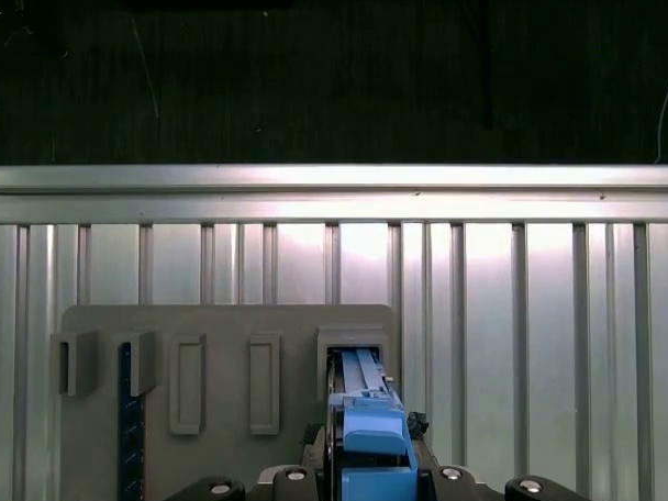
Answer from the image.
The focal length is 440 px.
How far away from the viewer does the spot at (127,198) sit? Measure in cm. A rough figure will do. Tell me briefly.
Along the camera's viewing axis, the spot at (127,198) is 28 cm out.
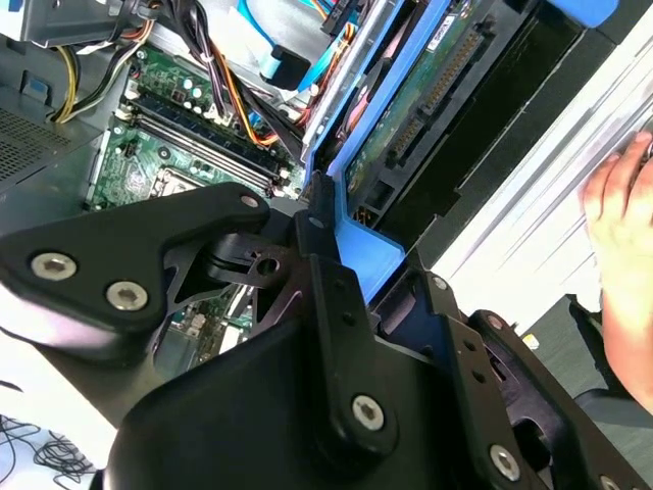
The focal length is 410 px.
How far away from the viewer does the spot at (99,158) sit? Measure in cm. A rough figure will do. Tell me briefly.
Along the camera's viewing axis, the spot at (99,158) is 38 cm out.
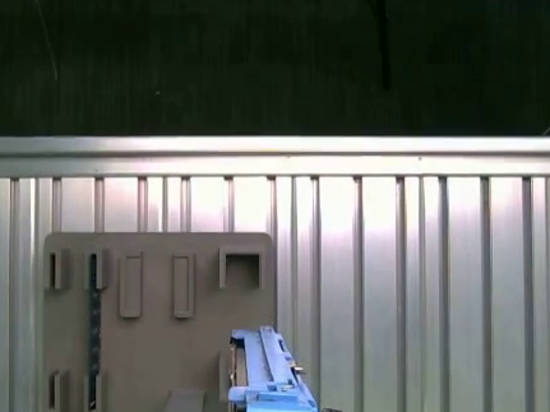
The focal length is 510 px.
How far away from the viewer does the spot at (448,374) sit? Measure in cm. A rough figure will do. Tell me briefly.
Along the camera's viewing axis, the spot at (448,374) is 47 cm out.
